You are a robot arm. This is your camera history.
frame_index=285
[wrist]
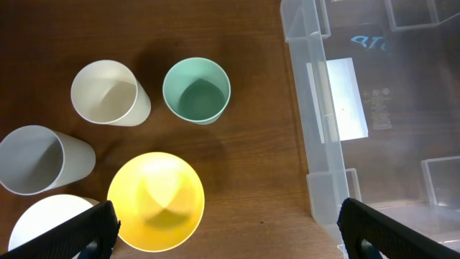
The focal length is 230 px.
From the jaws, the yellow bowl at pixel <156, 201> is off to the left as seen in the photo.
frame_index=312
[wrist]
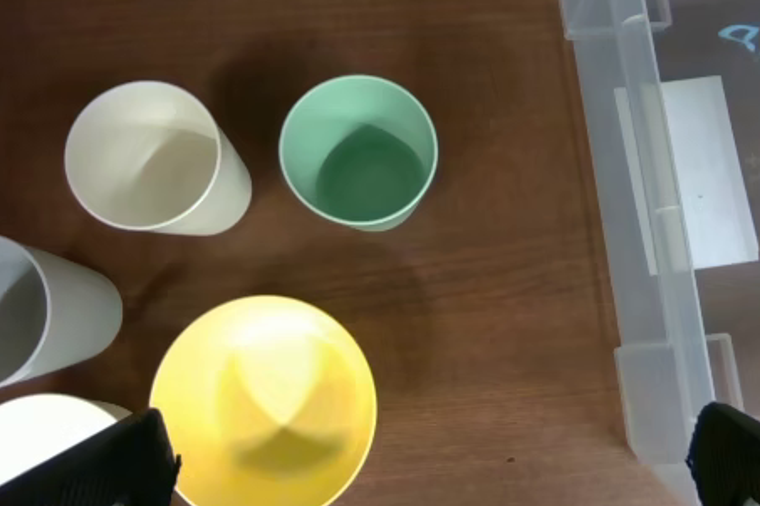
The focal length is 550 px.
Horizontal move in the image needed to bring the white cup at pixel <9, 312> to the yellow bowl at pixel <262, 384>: right.
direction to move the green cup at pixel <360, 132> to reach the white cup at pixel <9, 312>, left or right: left
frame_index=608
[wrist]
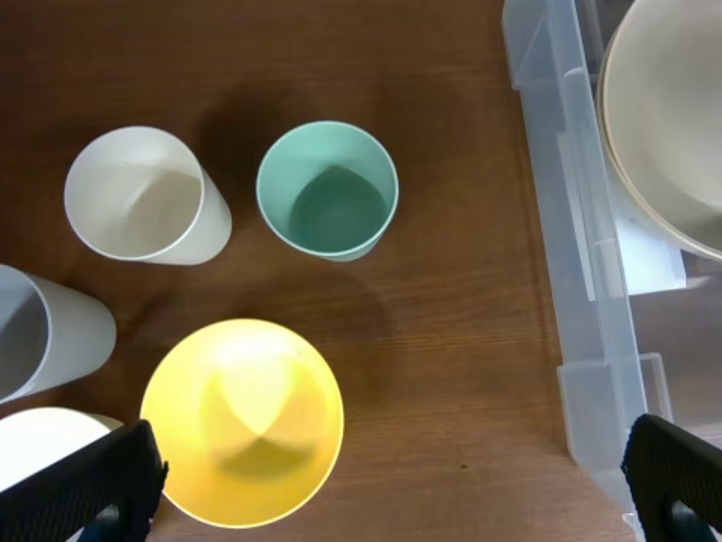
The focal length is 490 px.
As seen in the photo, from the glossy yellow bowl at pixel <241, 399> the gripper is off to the right.
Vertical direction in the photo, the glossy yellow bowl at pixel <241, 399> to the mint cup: up.
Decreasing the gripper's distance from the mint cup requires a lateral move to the left.
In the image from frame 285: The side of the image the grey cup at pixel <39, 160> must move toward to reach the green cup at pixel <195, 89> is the right.
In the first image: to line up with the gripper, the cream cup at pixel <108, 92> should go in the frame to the right.
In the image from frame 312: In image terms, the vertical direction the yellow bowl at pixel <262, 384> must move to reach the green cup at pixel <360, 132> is up.
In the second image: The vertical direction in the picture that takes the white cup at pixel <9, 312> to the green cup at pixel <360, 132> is up.
